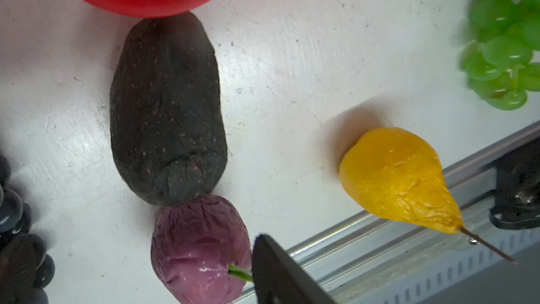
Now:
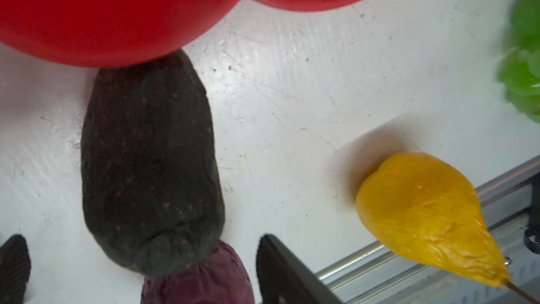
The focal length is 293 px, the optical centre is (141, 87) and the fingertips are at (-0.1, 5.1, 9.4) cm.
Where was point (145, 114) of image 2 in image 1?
[169, 61]
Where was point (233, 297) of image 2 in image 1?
[232, 236]
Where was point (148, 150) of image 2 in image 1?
[170, 89]
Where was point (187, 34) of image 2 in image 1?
out of view
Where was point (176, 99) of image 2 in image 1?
[192, 51]
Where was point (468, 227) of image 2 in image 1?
[430, 183]
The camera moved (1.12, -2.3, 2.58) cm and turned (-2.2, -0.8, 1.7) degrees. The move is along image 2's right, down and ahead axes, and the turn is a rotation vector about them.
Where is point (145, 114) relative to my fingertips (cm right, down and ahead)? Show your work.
Match in image 1: (169, 61)
Lens distortion: small
Without the rotation = (169, 61) rotated by (2.2, 0.8, -1.7) degrees = (172, 49)
Disparity in y = 49 - 114 = -65 px
Pixels from centre = 49 - 87 = -38 px
Depth = (focal length · move down - pixels from centre · move ahead) / disparity = (293 · (-2.3) - (-38) · 2.58) / (-65) = (-673.9 - (-98.04)) / (-65) = -575.86 / (-65) = 8.9 cm
Right of the camera = (x - centre x) · depth / focal length = (145 - 141) · 8.9 / 293 = 0.1 cm
Down from the camera = (y - centre y) · depth / focal length = (114 - 87) · 8.9 / 293 = 0.8 cm
From the fingertips = (right, down, depth) - fingertips = (0.1, 0.8, 8.9) - (-0.1, 5.1, 9.4) = (0.2, -4.3, -0.5) cm
Between the fingers? no
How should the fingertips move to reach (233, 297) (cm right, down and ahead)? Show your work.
Match in image 1: (232, 236)
Lens distortion: small
Without the rotation = (232, 236) rotated by (2.2, 0.8, -1.7) degrees = (239, 220)
Disparity in y = 220 - 297 = -77 px
Pixels from centre = 220 - 87 = 133 px
Depth = (focal length · move down - pixels from centre · move ahead) / disparity = (293 · (-2.3) - 133 · 2.58) / (-77) = (-673.9 - 343.14) / (-77) = -1017.04 / (-77) = 13.2 cm
Right of the camera ≈ 4.1 cm
Down from the camera ≈ 8.9 cm
From the fingertips = (right, down, depth) - fingertips = (4.1, 8.9, 13.2) - (-0.1, 5.1, 9.4) = (4.2, 3.8, 3.8) cm
Between the fingers? no
